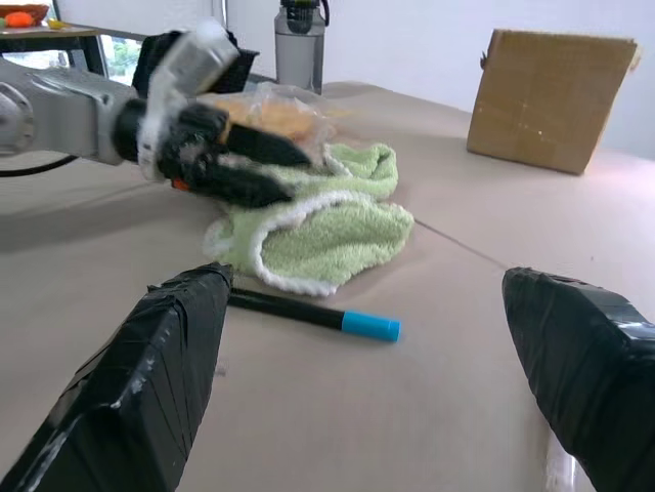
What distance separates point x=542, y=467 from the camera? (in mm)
It's about 164 millimeters away.
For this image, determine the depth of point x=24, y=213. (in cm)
Somewhere near 32.6 centimeters.
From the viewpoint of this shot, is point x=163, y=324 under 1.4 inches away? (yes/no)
No.
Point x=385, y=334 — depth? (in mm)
It's 223 millimeters away.
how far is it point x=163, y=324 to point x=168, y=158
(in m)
Roughly 0.238 meters in a straight line.
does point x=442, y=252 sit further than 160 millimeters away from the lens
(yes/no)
Yes.
